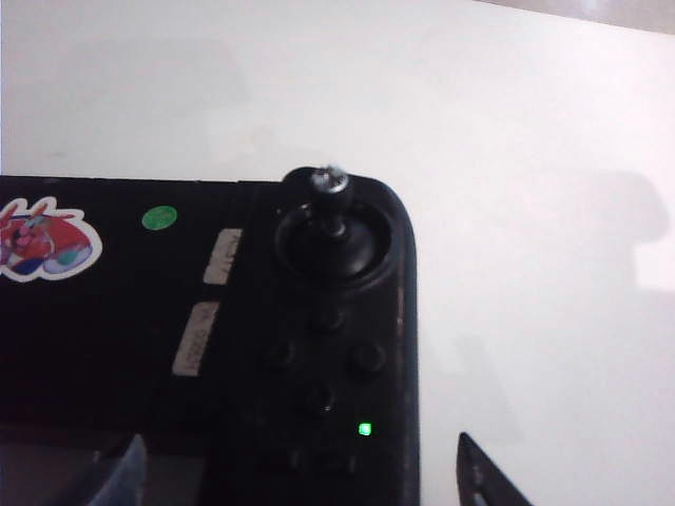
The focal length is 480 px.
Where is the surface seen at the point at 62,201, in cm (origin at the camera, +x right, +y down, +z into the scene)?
(-8.1, -1.4, 13.9)

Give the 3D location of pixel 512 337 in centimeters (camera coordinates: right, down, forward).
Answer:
(4.9, 2.5, 13.9)

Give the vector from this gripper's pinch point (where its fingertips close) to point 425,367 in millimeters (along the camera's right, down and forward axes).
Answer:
(32, -4, 40)

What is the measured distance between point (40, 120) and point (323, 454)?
0.20 m

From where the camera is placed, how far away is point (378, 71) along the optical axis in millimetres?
212

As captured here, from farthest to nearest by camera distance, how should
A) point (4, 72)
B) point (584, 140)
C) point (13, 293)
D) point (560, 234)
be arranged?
point (4, 72), point (584, 140), point (560, 234), point (13, 293)

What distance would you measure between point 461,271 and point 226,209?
7.5 cm

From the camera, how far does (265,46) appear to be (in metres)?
0.23

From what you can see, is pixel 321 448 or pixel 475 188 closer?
pixel 321 448

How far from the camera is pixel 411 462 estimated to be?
8.4 cm

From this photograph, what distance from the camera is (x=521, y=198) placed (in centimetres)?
16.7

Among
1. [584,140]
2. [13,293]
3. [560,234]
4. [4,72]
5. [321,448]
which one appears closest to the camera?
[321,448]

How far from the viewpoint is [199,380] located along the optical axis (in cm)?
11.0

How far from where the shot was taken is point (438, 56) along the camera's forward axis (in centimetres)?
21.5

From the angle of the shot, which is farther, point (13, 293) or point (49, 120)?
point (49, 120)

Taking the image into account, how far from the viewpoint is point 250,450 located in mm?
87

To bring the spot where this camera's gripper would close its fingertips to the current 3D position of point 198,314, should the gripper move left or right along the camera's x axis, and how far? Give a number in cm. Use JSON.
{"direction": "left", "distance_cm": 2.7}

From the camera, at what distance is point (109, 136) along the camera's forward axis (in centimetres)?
19.9

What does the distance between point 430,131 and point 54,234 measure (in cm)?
13.4

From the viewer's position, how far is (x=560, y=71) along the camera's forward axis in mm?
203

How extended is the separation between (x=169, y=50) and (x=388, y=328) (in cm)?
19.7

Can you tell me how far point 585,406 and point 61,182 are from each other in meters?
0.16

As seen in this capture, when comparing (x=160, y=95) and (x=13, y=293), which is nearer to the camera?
(x=13, y=293)

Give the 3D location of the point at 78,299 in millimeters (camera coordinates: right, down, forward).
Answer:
(-68, 12, 124)

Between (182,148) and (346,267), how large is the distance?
11.9 cm

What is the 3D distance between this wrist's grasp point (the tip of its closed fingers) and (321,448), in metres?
0.01
